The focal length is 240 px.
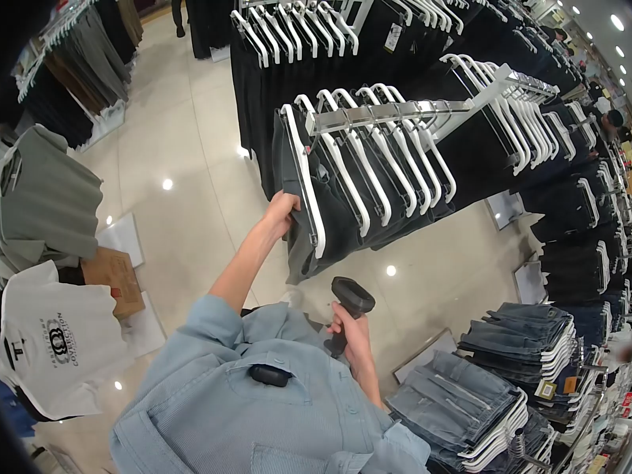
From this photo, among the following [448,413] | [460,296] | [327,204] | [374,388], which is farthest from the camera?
[460,296]

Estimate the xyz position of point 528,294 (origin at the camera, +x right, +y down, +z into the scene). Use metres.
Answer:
(2.172, 0.581, 1.753)

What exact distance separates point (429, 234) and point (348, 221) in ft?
5.299

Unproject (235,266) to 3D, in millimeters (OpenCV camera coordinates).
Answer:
(-150, 52, 432)

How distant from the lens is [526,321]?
2.735 feet

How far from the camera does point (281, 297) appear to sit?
155.1 centimetres

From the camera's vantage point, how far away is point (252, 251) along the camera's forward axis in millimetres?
454

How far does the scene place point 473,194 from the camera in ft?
2.008

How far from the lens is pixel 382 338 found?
5.227 feet

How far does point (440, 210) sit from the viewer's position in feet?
1.830

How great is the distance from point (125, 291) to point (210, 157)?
3.605 ft

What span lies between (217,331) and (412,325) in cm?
162.6

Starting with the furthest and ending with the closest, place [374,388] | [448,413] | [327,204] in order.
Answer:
[448,413]
[327,204]
[374,388]

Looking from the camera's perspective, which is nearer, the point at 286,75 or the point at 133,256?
the point at 286,75

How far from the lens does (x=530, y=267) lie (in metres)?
1.891

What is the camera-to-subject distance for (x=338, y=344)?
0.482 meters

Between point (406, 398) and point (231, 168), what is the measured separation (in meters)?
1.802

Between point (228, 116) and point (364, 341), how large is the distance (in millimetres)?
1847

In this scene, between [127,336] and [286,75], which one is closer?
[286,75]

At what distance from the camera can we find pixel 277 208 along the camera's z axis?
47.4 cm

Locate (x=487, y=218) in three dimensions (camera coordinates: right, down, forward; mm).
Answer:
(1713, -208, 2014)

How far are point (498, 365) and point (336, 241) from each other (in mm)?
1018

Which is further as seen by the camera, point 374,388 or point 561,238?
point 561,238
